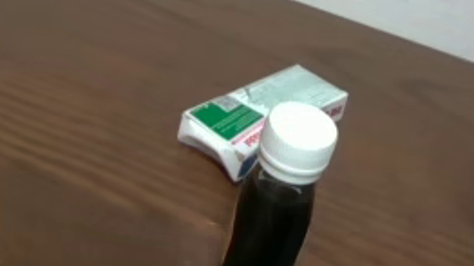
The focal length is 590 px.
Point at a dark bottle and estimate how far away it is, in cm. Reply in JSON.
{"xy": [299, 136], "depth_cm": 23.0}
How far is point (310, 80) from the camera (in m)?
0.432
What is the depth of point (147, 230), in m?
0.314
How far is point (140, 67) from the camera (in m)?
0.441
